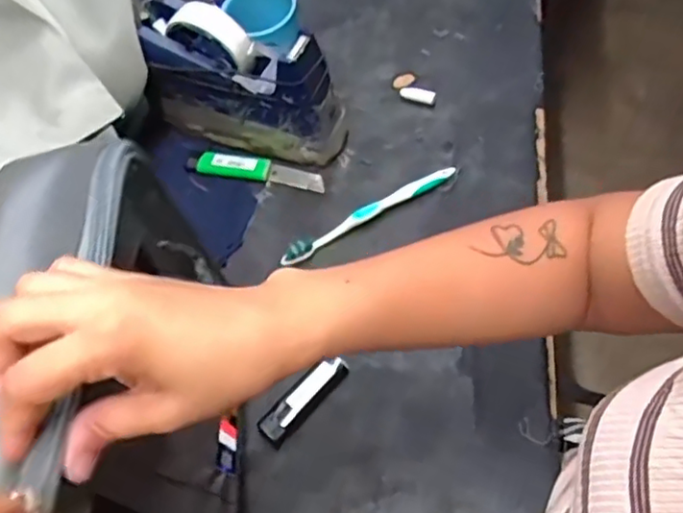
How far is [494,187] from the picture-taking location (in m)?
0.582

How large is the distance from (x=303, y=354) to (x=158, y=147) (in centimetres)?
40.5

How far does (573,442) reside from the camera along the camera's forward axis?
52.7 cm

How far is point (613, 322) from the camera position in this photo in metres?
0.365

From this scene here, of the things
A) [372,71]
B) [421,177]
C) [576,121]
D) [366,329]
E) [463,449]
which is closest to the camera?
[366,329]

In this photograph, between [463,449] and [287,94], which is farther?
[287,94]

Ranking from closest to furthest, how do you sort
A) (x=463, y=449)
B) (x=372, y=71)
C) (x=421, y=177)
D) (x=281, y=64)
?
1. (x=463, y=449)
2. (x=281, y=64)
3. (x=421, y=177)
4. (x=372, y=71)

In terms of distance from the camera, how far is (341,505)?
0.454 m

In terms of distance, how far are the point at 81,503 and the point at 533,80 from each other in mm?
545

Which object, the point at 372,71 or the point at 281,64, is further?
the point at 372,71

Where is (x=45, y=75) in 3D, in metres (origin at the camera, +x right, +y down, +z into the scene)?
(-0.227, -0.140, 0.495)

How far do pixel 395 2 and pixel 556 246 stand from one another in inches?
18.88

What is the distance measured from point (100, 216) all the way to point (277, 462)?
23.6 centimetres

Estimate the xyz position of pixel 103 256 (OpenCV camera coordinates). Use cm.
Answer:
(-12.0, 0.0, 32.4)

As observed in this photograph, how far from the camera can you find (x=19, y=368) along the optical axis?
248mm

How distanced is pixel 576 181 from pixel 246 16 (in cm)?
124.8

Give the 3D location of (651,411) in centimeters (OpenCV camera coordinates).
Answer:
(12.7, 6.3, 25.6)

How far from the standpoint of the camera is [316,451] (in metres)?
0.474

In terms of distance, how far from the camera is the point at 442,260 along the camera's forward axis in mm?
332

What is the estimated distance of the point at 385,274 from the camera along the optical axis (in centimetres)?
31.5

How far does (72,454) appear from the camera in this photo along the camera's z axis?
27.4 cm

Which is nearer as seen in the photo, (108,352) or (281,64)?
(108,352)

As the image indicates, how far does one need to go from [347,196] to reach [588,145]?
121.8cm
